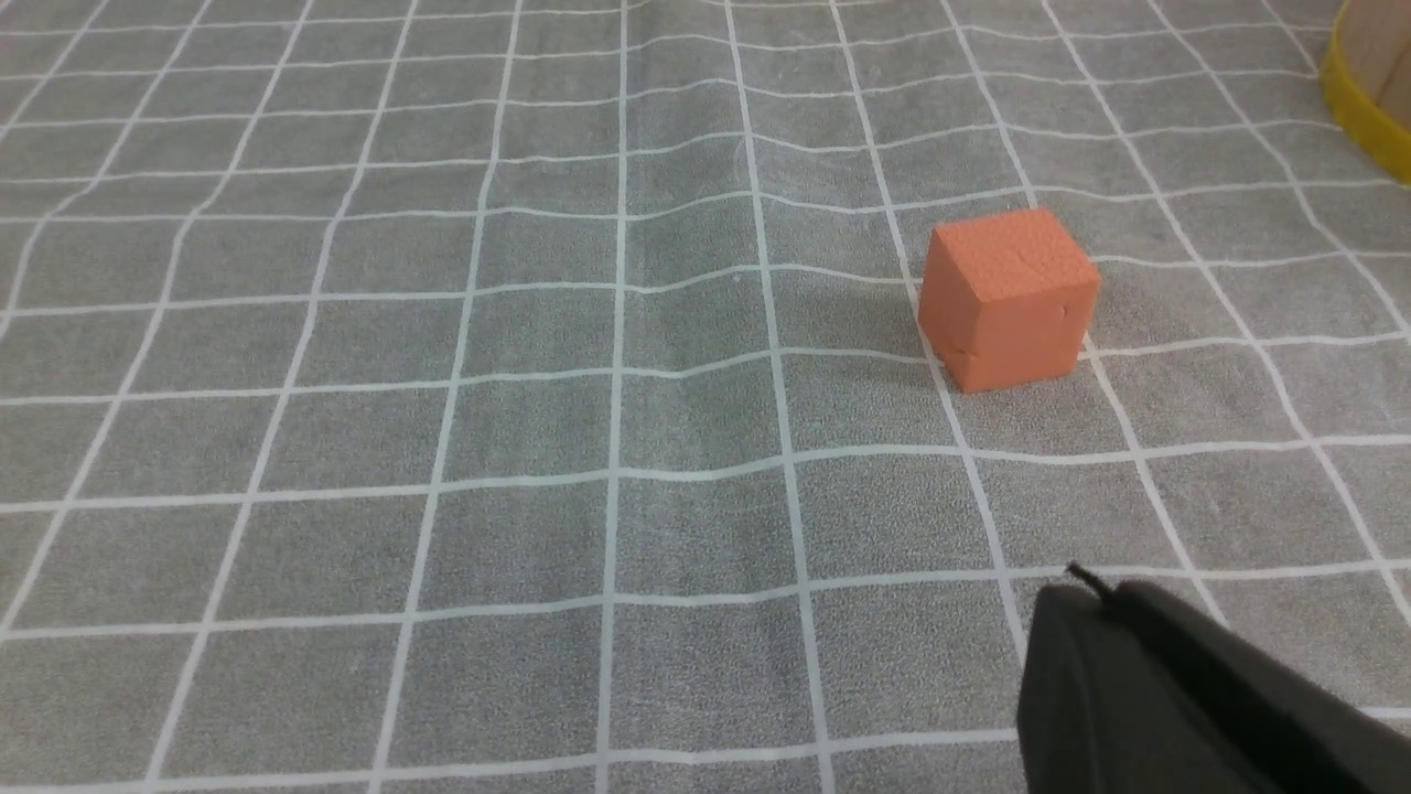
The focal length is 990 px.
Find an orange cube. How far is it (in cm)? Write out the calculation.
Position in the image: (1009, 298)
Endpoints: (917, 315), (1099, 284)
Span in the image = √((1099 − 917)² + (315 − 284)²) = 185 px
Physical span ≈ 5.2 cm
Distance from the camera = focal length × physical span ÷ span in the image = 990 × 5.2 ÷ 185 = 27.8 cm
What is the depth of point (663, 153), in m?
0.373
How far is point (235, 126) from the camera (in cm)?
38.5
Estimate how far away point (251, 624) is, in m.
0.232
